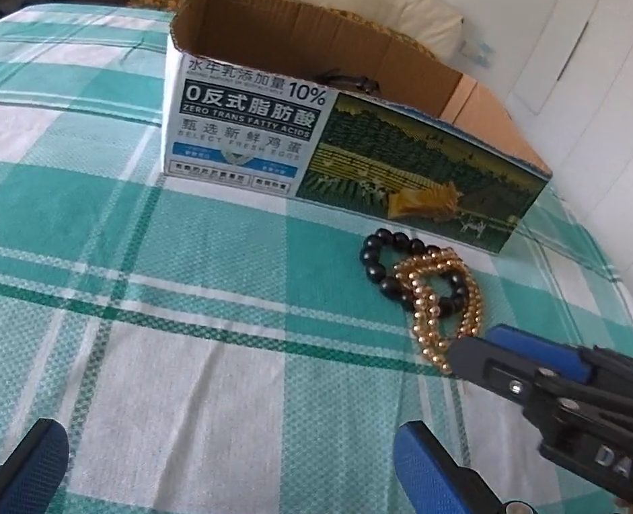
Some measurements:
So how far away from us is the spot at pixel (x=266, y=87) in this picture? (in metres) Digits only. 0.21
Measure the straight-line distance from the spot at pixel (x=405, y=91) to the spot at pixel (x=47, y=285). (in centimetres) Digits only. 40
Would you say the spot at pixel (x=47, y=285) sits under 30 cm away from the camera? yep
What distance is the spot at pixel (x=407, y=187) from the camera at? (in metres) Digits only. 0.27
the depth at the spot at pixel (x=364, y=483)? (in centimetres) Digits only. 15
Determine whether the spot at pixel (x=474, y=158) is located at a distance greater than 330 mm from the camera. nope
